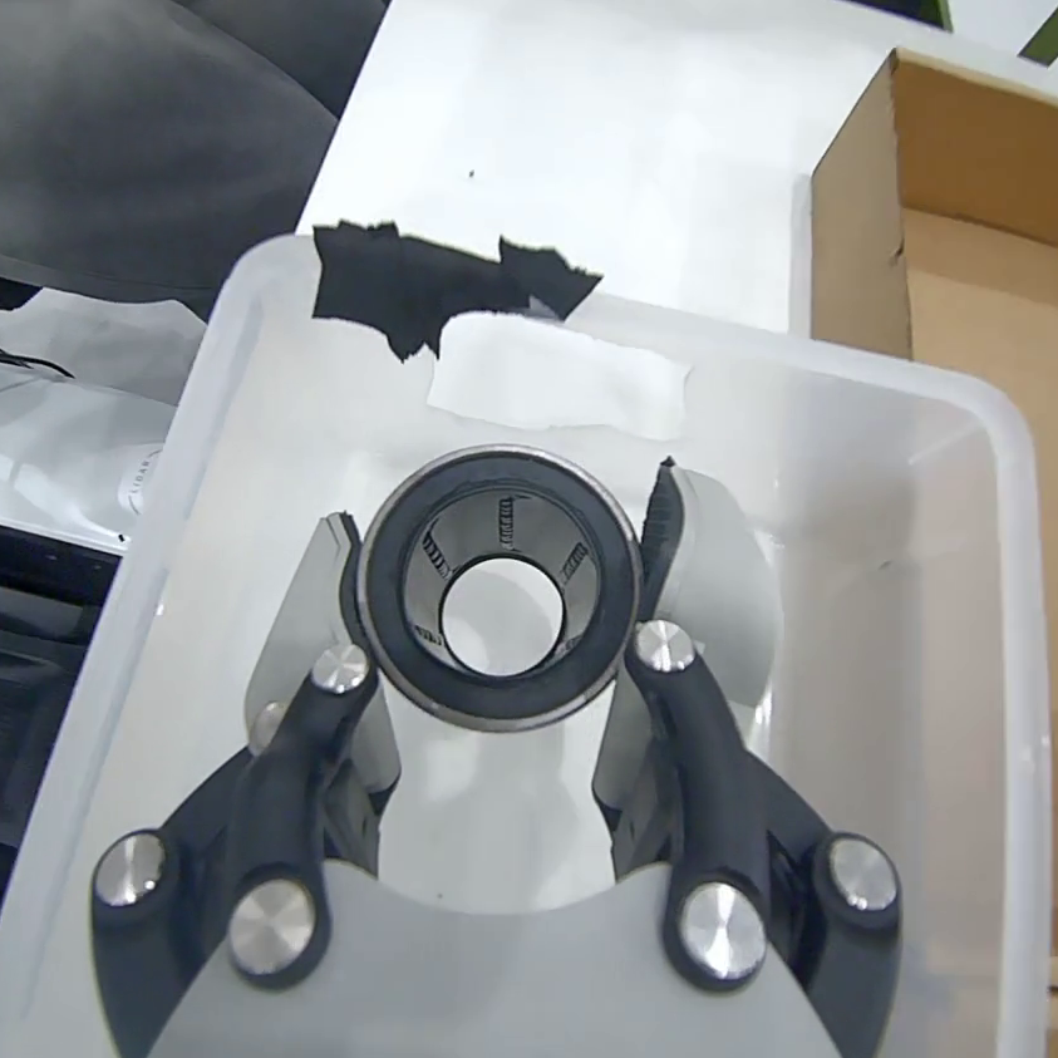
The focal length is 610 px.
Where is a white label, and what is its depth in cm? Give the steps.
Position in the image: (556, 387)
Edge pixels: (435, 361), (684, 393)
Span in the image = √((684 − 435)² + (393 − 361)²) = 251 px
Physical span ≈ 7.1 cm
Depth = focal length × physical span / span in the image = 610 × 7.1 / 251 = 17.3 cm
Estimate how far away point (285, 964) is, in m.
0.053
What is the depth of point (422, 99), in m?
0.291
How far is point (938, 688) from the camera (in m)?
0.144
